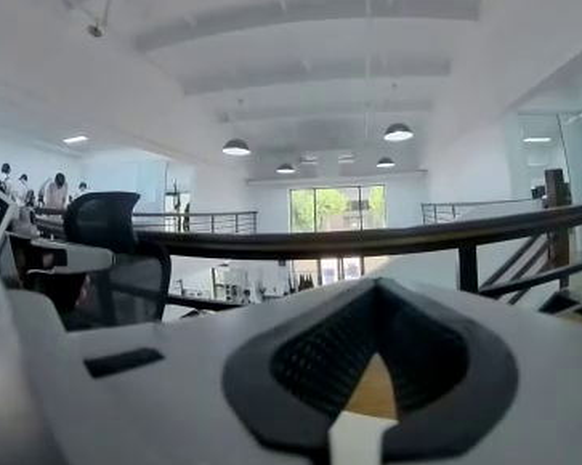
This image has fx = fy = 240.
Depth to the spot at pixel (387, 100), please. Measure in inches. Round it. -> Roughly 192 inches.
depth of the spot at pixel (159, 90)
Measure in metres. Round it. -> Somewhere near 4.77 metres.
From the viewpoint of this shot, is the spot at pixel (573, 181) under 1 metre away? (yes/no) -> No.
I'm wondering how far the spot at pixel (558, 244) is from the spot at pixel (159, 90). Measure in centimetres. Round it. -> About 732 centimetres apart.
